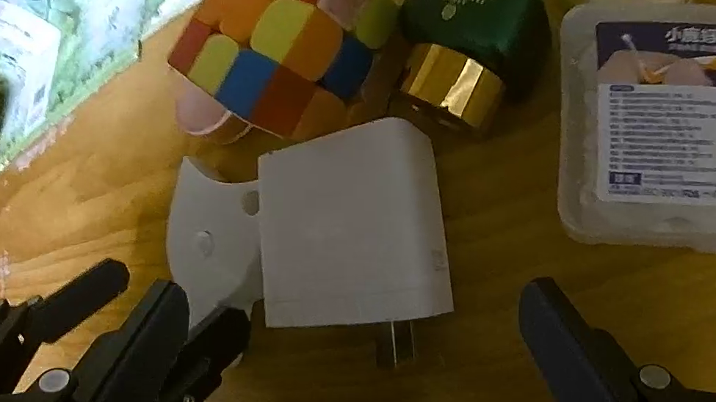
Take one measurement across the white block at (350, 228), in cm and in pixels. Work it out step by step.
True span ≈ 5.4 cm
Opposite edges: (341, 131), (360, 322)
Span in the image = √((360 − 341)² + (322 − 131)²) = 192 px
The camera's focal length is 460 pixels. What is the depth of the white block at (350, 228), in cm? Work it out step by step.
Distance from the camera = focal length × true span / span in the image = 460 × 5.4 / 192 = 12.9 cm
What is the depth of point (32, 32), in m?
0.35
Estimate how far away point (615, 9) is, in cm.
9.5
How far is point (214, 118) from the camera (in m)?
0.18
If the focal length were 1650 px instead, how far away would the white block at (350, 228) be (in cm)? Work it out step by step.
Distance from the camera = focal length × true span / span in the image = 1650 × 5.4 / 192 = 46.4 cm
